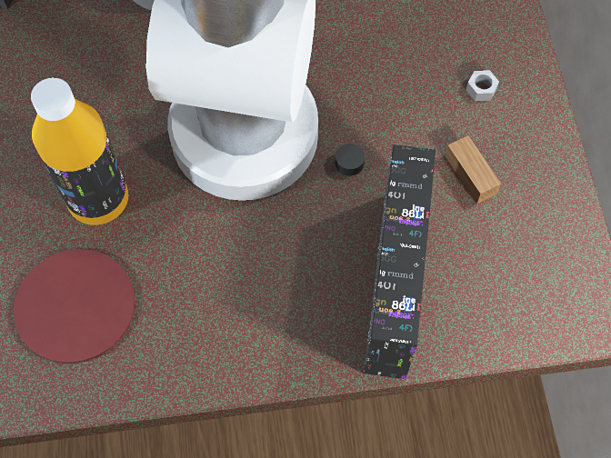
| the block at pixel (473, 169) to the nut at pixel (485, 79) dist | 109 mm |
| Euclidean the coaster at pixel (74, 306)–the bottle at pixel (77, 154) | 147 mm |
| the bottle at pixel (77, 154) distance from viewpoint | 731 mm |
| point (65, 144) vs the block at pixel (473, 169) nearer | point (65, 144) |
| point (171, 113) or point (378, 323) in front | point (378, 323) |
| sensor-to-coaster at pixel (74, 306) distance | 804 mm |
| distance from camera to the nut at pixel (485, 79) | 898 mm |
